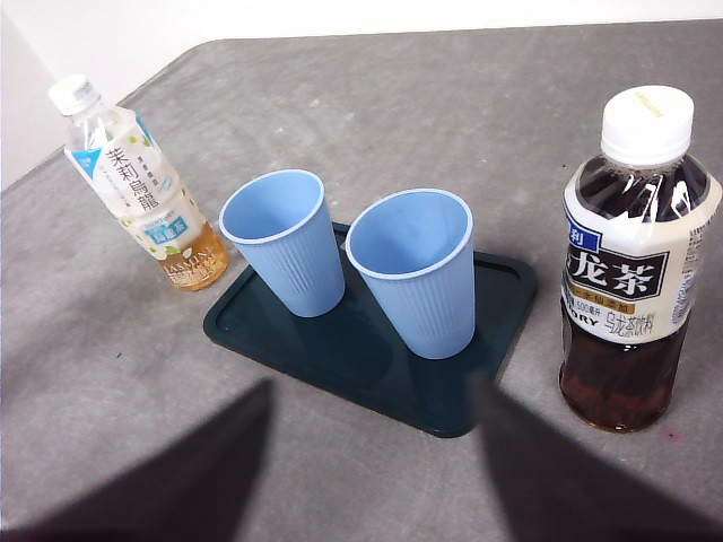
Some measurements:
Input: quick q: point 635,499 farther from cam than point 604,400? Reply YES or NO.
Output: NO
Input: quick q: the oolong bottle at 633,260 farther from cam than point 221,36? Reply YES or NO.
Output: NO
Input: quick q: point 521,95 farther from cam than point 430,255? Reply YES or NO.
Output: YES
